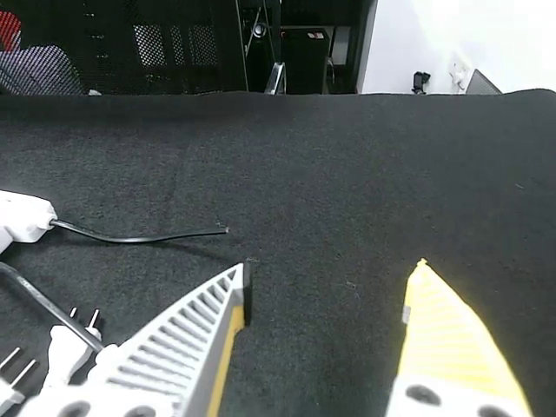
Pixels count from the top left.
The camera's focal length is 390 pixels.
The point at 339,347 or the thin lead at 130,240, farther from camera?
the thin lead at 130,240
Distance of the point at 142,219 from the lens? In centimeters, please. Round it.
29 cm
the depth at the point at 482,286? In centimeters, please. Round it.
25 cm
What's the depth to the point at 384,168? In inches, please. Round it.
13 in
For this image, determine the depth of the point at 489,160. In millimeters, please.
342 mm
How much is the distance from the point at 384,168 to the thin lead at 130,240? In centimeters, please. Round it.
21 cm
